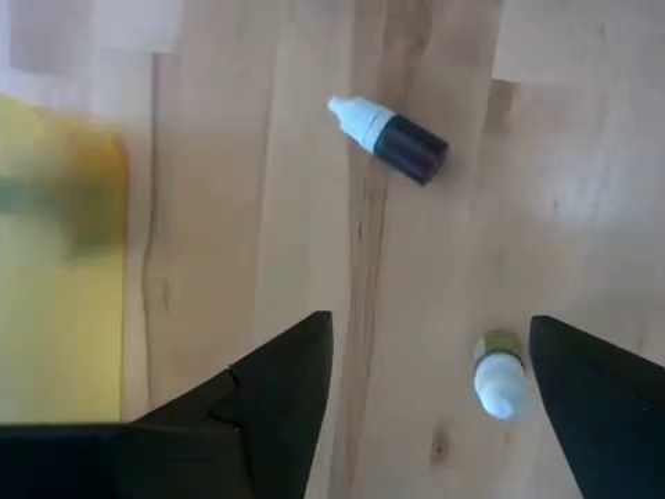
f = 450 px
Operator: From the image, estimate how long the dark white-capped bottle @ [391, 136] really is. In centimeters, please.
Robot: 5.0
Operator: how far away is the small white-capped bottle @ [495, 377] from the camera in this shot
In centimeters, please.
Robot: 15.1
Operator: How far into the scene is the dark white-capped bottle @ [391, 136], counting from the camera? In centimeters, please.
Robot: 16.5
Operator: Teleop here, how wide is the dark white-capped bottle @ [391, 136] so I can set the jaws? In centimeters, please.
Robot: 1.8
